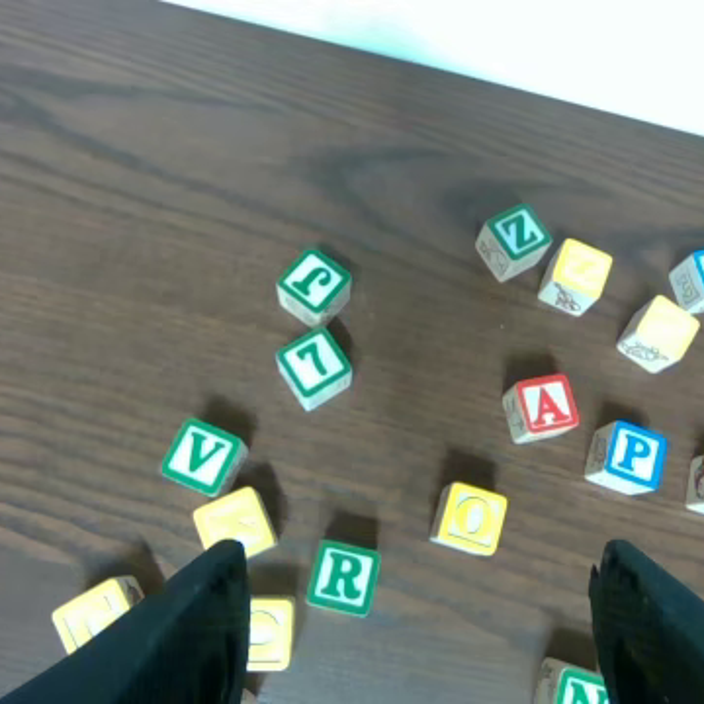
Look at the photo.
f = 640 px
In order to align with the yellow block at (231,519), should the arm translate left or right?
left
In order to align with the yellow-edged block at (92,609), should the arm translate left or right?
left
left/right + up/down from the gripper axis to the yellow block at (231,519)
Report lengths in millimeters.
left by 88 / down by 131
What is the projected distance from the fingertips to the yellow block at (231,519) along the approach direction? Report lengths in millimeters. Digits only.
164
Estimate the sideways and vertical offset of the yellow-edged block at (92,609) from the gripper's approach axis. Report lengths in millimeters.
left by 145 / down by 155
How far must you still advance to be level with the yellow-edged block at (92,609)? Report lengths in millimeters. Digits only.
131
